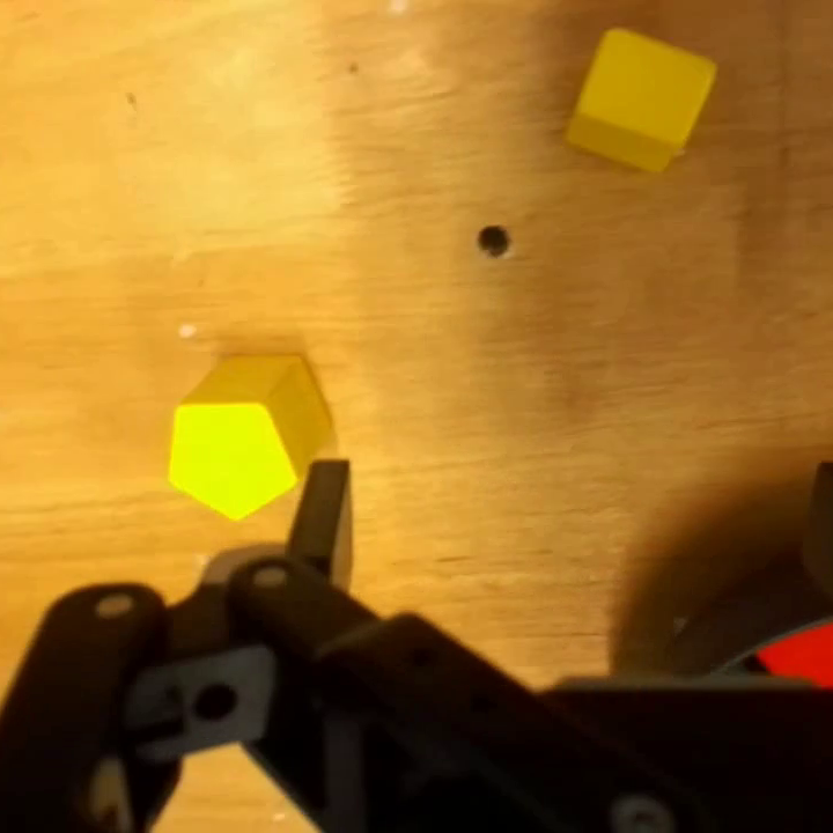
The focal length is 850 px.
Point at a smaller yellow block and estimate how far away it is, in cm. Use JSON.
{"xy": [644, 101], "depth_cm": 20.7}
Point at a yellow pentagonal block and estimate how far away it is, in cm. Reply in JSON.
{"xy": [249, 440], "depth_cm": 23.7}
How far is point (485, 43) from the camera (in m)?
0.225
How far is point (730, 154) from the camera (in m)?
0.227
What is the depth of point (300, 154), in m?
0.243
